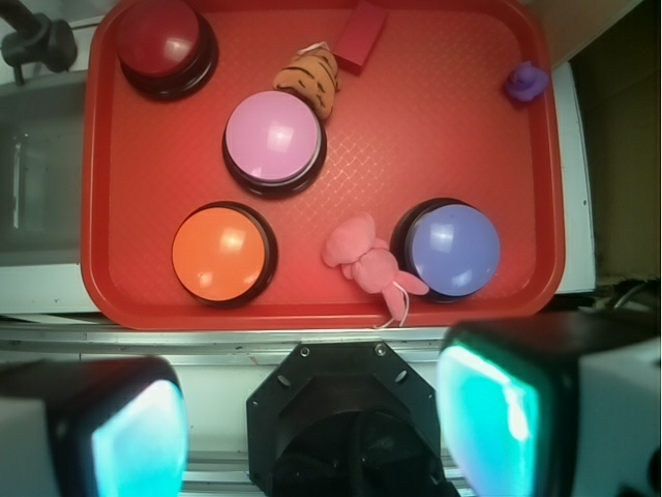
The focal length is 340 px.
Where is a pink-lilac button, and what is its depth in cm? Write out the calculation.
Location: (273, 137)
Edge pixels: (235, 108), (310, 169)
Apparent size = sqrt((310 - 235)^2 + (169 - 108)^2) = 97 px
Actual size: about 7.5 cm
Depth = focal length * actual size / apparent size = 340 * 7.5 / 97 = 26.3 cm
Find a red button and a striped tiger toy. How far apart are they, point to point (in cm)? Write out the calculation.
Red button: at (157, 36), depth: about 26.3 cm
Striped tiger toy: at (310, 76), depth: about 26.9 cm
Gap in the image plane: about 12.9 cm
Depth gap = 26.9 - 26.3 = 0.6 cm
Distance = sqrt(gap in the image plane^2 + depth gap^2) = sqrt(12.9^2 + 0.6^2) = 12.9 cm
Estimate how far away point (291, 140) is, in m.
0.264
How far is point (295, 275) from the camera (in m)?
0.291
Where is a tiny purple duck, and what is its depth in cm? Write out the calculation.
Location: (527, 80)
Edge pixels: (512, 98), (540, 69)
Apparent size = sqrt((540 - 512)^2 + (98 - 69)^2) = 40 px
Actual size: about 3.3 cm
Depth = focal length * actual size / apparent size = 340 * 3.3 / 40 = 28.1 cm
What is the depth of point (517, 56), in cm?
30.4
